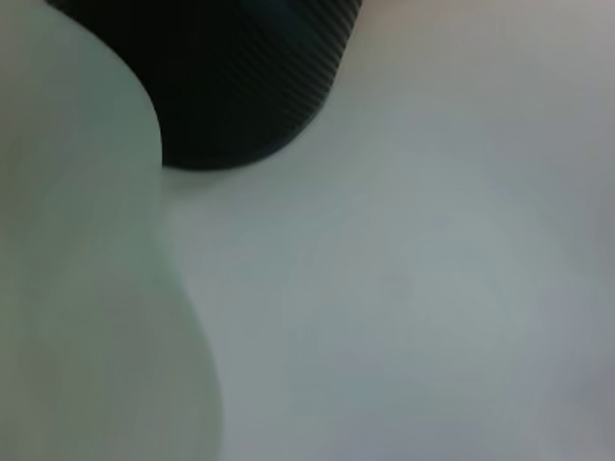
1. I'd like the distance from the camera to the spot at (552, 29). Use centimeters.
29.6 centimeters
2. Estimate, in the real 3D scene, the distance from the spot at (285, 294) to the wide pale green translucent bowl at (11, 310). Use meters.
0.069 meters
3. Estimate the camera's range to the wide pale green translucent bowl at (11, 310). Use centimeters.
22.8 centimeters
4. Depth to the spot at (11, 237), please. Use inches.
9.0 inches
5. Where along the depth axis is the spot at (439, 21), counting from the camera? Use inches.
11.5 inches
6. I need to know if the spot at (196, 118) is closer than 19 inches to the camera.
yes
